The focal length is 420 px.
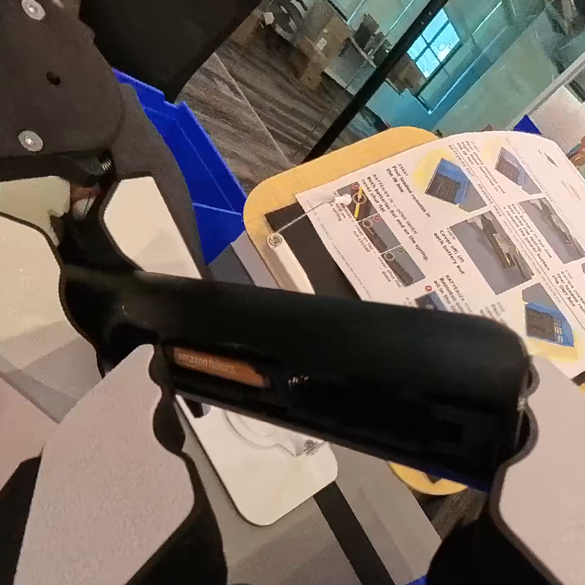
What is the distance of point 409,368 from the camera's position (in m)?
0.086

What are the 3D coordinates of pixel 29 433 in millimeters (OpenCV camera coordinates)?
(-194, 111, 329)

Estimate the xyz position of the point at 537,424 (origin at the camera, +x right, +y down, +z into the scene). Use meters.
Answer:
(0.055, 0.029, 0.082)

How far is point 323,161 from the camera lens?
45.9 cm

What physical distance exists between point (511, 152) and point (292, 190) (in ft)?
0.885

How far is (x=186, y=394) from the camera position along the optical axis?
0.134 meters

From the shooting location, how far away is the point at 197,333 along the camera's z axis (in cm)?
12.0

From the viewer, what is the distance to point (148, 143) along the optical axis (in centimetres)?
17.7

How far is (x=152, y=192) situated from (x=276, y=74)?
5402 millimetres

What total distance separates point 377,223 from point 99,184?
0.289 metres

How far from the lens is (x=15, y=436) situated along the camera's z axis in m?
0.323

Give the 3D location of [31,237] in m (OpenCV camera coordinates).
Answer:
(-0.077, -0.013, 0.145)

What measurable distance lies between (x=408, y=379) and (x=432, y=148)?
0.434 m

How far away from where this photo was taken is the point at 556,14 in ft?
12.913

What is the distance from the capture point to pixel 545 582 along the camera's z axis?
50 millimetres

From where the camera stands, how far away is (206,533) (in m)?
0.068
